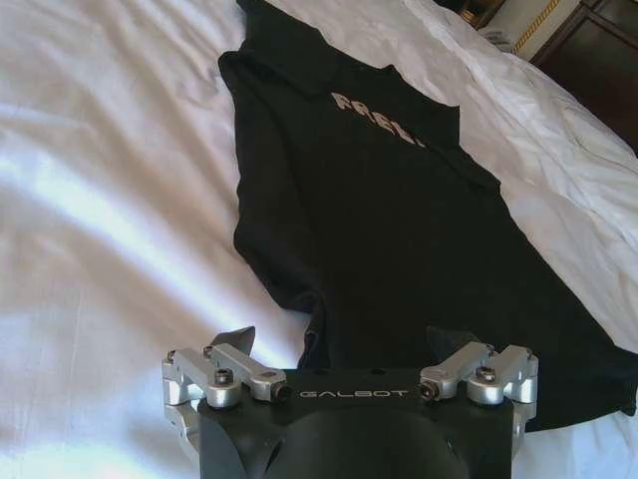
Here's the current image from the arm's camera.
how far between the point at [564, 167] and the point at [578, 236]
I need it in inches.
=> 13.1 inches
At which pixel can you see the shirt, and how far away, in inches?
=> [380, 221], 16.3 inches
